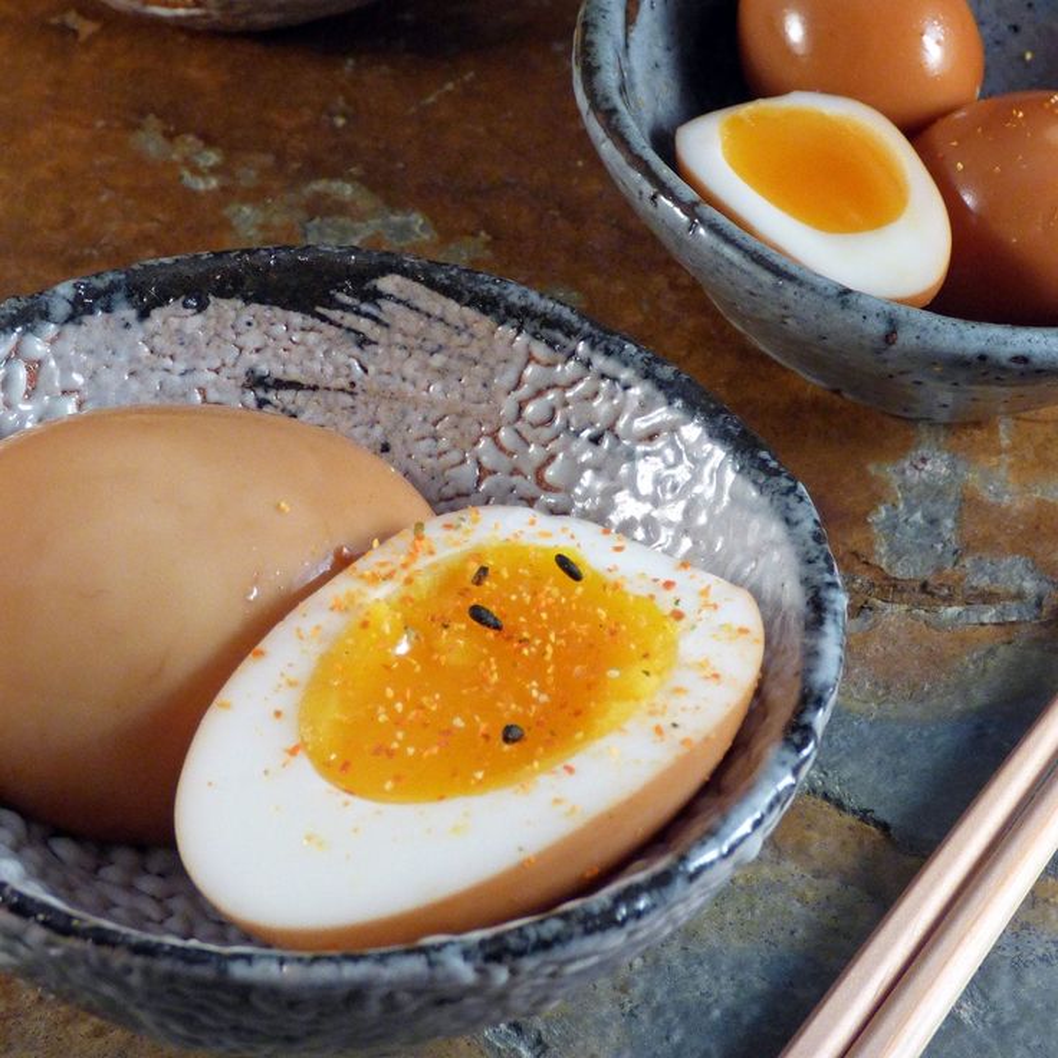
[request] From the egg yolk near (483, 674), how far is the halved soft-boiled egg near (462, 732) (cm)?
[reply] Roughly 0.7 centimeters.
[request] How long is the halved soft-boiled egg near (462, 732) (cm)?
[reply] Roughly 5.4 centimeters.
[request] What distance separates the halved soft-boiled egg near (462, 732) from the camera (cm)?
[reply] Roughly 19.9 centimeters.
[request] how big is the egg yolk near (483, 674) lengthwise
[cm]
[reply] Roughly 3.5 centimeters.
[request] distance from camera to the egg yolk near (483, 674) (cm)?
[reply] Roughly 20.4 centimeters.
